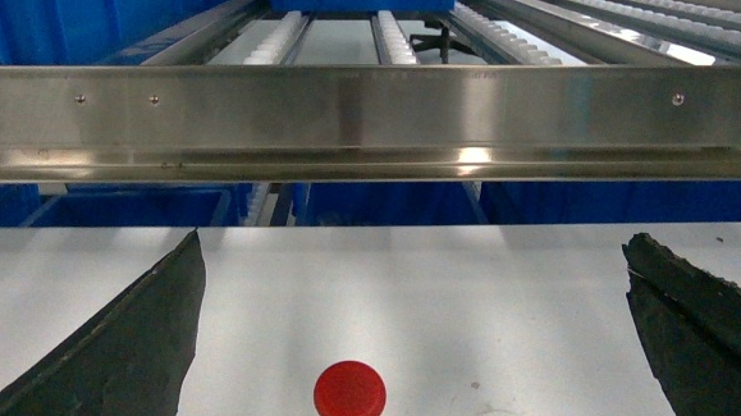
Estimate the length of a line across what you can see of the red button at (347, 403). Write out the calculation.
Physical size ~ 3.7 cm
Edges: (314, 403), (385, 403)
Size in pixels = 385 - 314 = 71 px
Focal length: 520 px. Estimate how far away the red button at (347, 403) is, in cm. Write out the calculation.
Depth = focal length * physical size / size in pixels = 520 * 3.7 / 71 = 27.1 cm
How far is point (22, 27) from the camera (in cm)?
38.1
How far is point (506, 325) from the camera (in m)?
0.40
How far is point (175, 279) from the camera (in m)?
0.09
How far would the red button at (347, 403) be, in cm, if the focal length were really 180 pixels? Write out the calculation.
Depth = focal length * physical size / size in pixels = 180 * 3.7 / 71 = 9.4 cm
